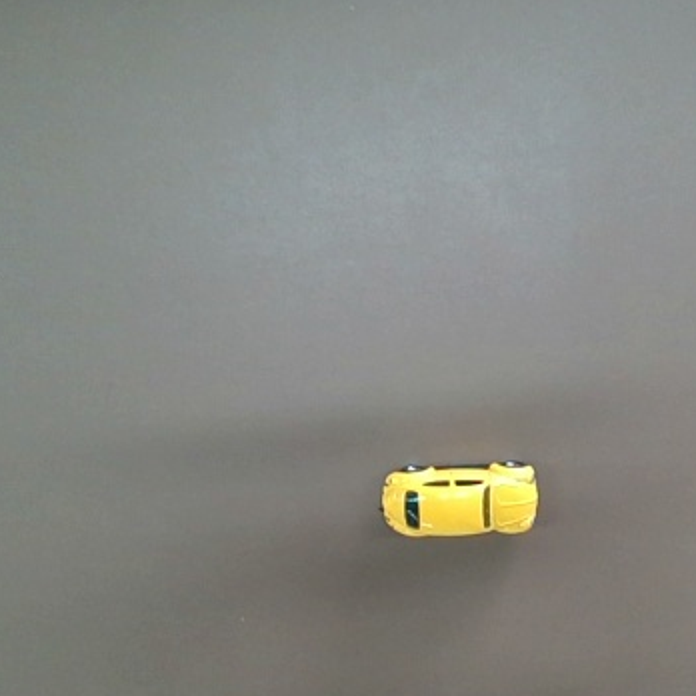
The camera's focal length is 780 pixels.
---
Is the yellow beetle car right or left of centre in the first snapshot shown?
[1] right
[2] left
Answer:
[1]
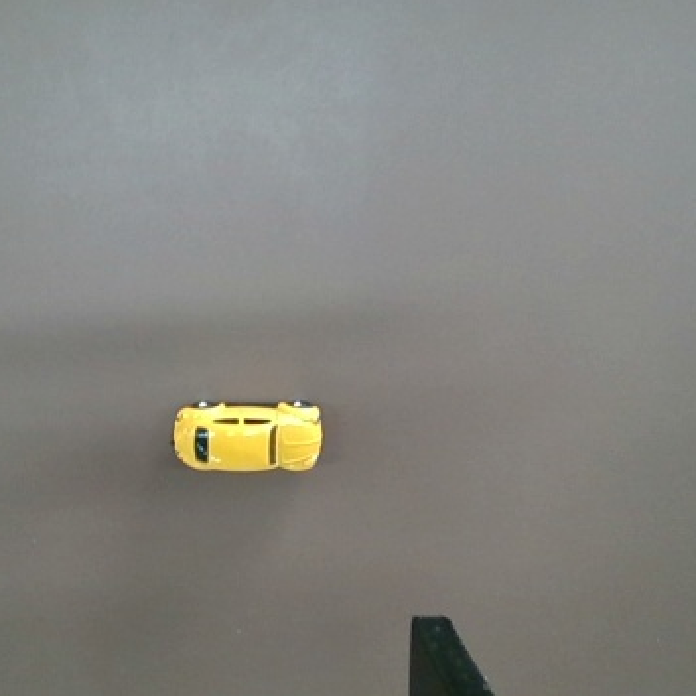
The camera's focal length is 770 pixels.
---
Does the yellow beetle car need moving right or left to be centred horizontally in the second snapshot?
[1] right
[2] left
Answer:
[1]
